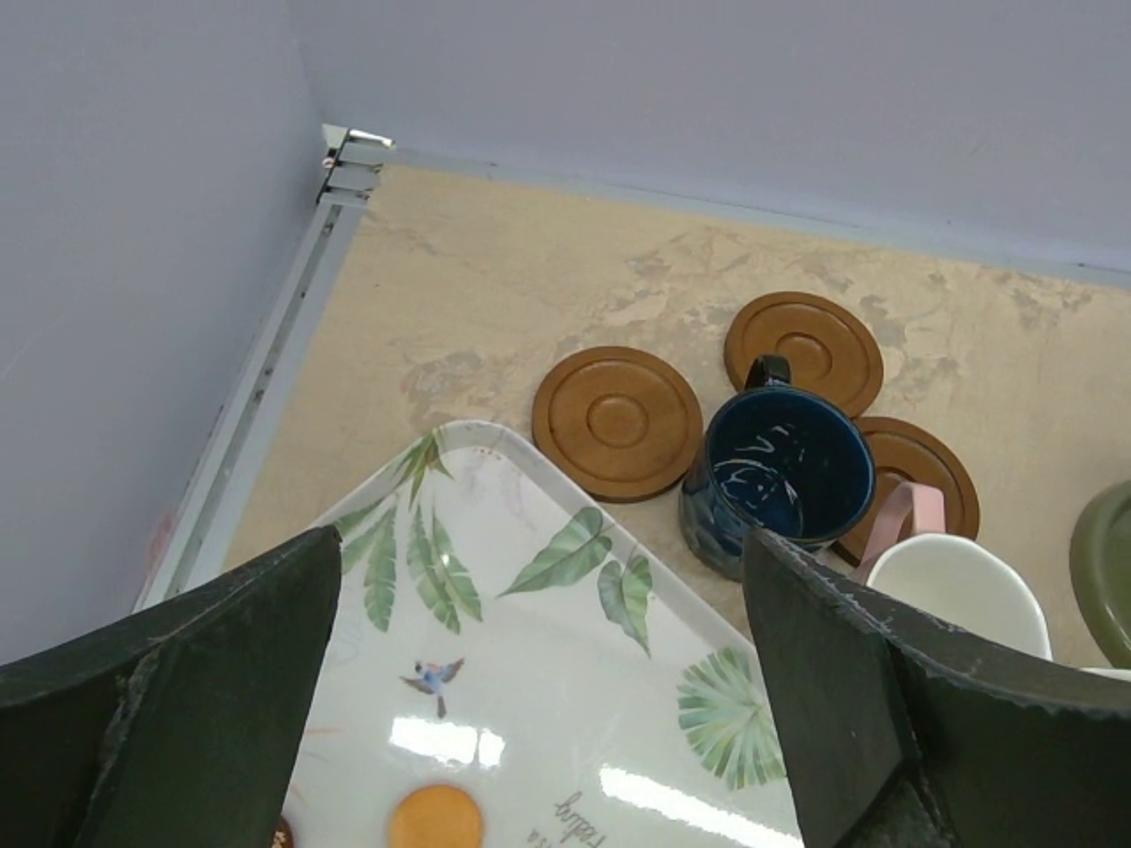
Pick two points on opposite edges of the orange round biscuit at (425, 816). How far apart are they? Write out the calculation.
Real span ≈ 4.2 cm
Endpoints: (393, 816), (481, 816)
Apparent span = 481 − 393 = 88 px
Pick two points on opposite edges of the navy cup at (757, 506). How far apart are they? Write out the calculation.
Real span ≈ 11.0 cm
Endpoints: (712, 566), (833, 407)
Apparent span = √((833 − 712)² + (566 − 407)²) = 200 px
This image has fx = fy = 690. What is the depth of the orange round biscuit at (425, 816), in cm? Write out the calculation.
Distance from the camera = focal length × real span ÷ apparent span = 690 × 4.2 ÷ 88 = 32.9 cm
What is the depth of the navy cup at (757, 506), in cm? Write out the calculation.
Distance from the camera = focal length × real span ÷ apparent span = 690 × 11.0 ÷ 200 = 38.0 cm
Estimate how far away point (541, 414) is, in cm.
43.7
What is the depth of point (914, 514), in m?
0.328
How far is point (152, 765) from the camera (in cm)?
8.1
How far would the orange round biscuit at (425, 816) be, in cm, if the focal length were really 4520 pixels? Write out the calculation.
Distance from the camera = focal length × real span ÷ apparent span = 4520 × 4.2 ÷ 88 = 215.7 cm
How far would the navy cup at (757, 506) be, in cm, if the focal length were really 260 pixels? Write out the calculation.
Distance from the camera = focal length × real span ÷ apparent span = 260 × 11.0 ÷ 200 = 14.3 cm
